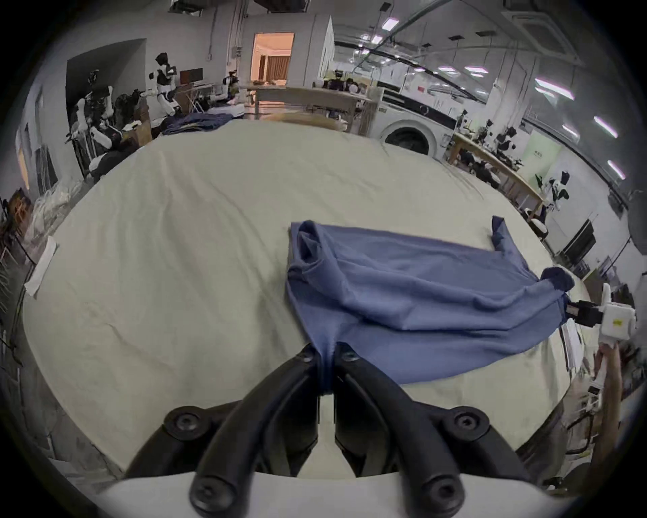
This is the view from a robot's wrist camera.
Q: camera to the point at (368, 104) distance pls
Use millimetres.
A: The distance from the camera to the point at (368, 104) is 1032 millimetres.
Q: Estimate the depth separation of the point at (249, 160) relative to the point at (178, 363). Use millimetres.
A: The extra depth of the point at (249, 160) over the point at (178, 363) is 264 millimetres.
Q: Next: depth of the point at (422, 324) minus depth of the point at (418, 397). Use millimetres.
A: The camera's distance to the point at (422, 324) is greater than its distance to the point at (418, 397) by 39 millimetres.
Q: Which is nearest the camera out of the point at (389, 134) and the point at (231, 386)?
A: Between the point at (389, 134) and the point at (231, 386), the lens is nearest to the point at (231, 386).
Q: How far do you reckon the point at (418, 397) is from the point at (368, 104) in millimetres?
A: The Euclidean distance from the point at (418, 397) to the point at (368, 104) measures 1528 millimetres.
